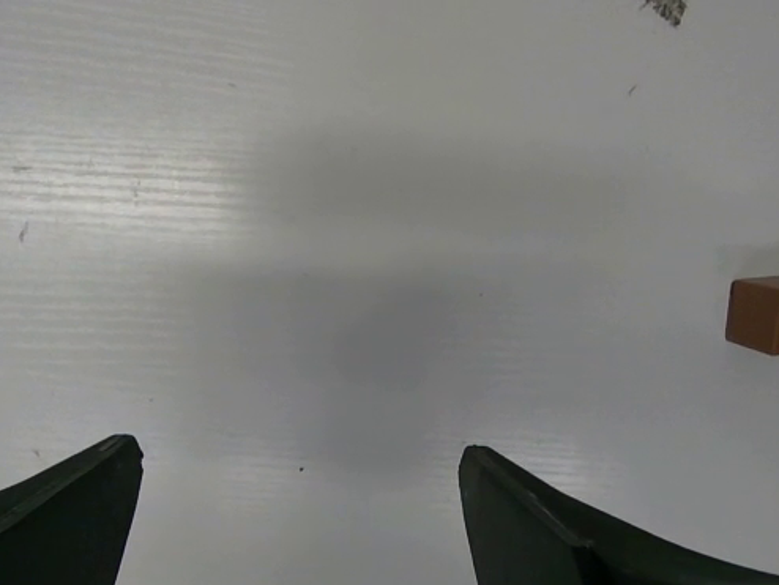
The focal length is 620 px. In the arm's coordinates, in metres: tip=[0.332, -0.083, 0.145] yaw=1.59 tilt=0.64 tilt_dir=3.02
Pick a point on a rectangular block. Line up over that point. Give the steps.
Rectangular block: pixel (775, 311)
Where the gripper would land: (280, 348)
Error right in the picture ≈ 0.212 m
Error up in the picture ≈ 0.019 m
Picture right, in the arm's axes = (cos(yaw), sin(yaw)) = (cos(1.59), sin(1.59)) = (-0.019, 1.000)
Picture up, in the arm's axes = (-sin(yaw), cos(yaw)) = (-1.000, -0.019)
Move = error right × picture right + error up × picture up = 0.212 × (-0.019, 1.000) + 0.019 × (-1.000, -0.019) = (-0.023, 0.212) m
Goal = tip + move = (0.332, -0.083) + (-0.023, 0.212) = (0.309, 0.129) m
Length of the move = √((-0.023)² + 0.212²) = 0.213 m
Lined up before the move (within 0.02 m)? 0.213 ≥ 0.02, so no
